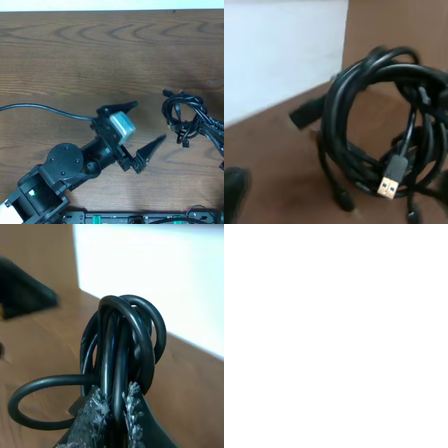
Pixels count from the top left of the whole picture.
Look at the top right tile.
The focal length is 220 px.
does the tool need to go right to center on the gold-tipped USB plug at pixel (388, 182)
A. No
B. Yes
B. Yes
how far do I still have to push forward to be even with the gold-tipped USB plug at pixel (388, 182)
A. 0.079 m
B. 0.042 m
B. 0.042 m
